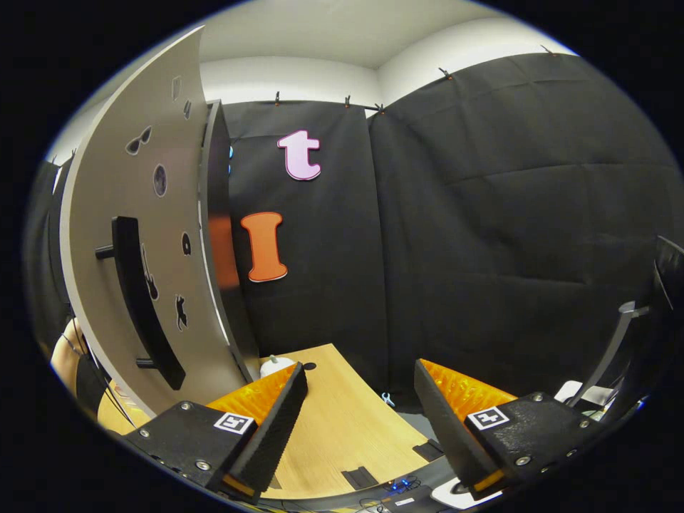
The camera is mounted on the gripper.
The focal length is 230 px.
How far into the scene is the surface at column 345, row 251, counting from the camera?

around 46.4 inches

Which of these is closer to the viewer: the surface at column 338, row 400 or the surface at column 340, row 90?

the surface at column 338, row 400

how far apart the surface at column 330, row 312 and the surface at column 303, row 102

around 53.9 inches

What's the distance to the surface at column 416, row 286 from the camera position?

around 42.7 inches

